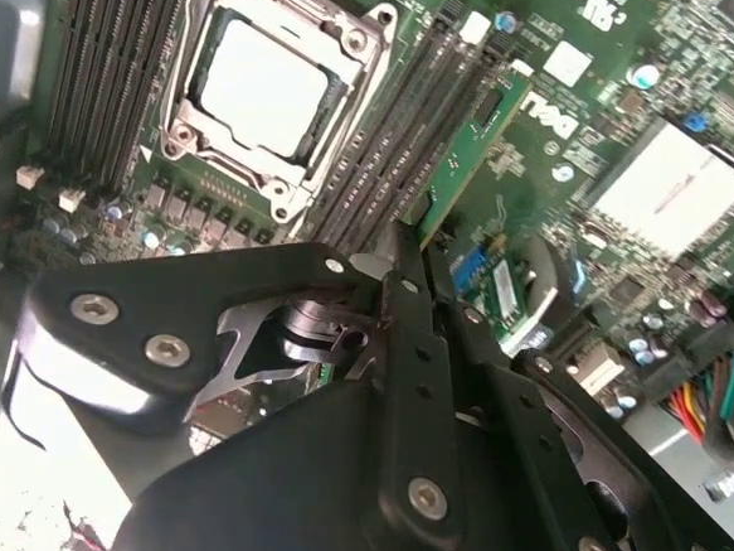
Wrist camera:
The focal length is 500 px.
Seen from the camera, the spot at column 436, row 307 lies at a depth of fourteen centimetres.
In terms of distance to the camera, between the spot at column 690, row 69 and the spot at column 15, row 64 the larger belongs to the spot at column 15, row 64.
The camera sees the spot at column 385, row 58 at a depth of nineteen centimetres.
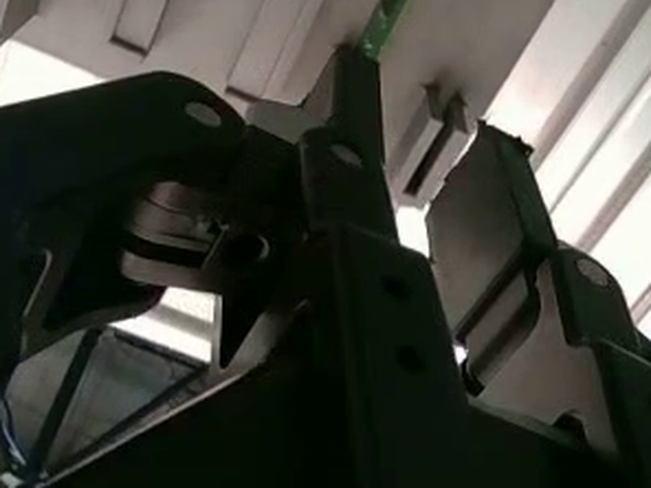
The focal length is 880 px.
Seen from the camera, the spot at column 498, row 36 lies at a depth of thirty centimetres.
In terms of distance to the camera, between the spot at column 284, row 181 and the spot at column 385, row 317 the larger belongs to the spot at column 284, row 181.
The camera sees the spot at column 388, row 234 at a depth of eleven centimetres.
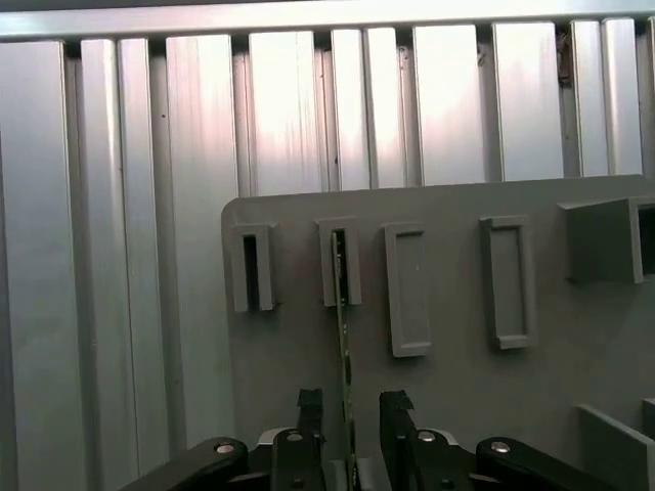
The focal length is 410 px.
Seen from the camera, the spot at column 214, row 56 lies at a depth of nineteen centimetres.
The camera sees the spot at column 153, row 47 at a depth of twenty centimetres.
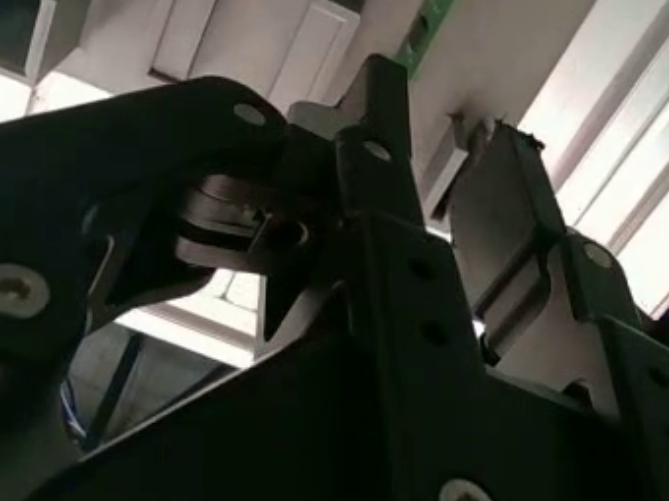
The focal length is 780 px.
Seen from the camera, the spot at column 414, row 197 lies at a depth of eleven centimetres.
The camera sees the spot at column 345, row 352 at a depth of nine centimetres.
